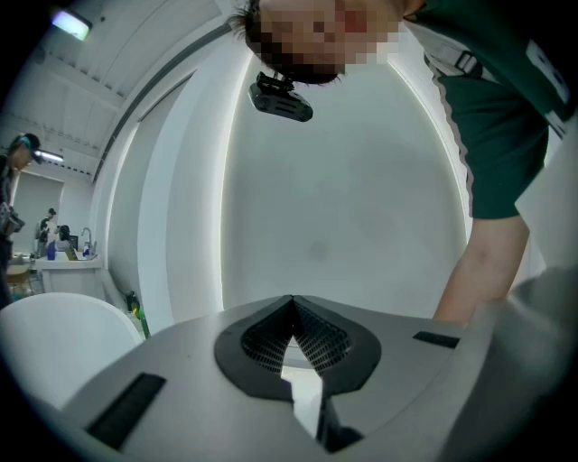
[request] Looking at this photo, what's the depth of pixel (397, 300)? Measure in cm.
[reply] 27.1 centimeters
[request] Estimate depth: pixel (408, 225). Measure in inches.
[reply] 10.9 inches
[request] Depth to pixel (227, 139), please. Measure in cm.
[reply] 43.7 centimeters
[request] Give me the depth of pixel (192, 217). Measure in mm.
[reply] 335 millimeters
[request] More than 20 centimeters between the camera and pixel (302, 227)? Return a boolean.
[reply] true
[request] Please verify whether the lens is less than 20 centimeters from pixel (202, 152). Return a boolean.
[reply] false
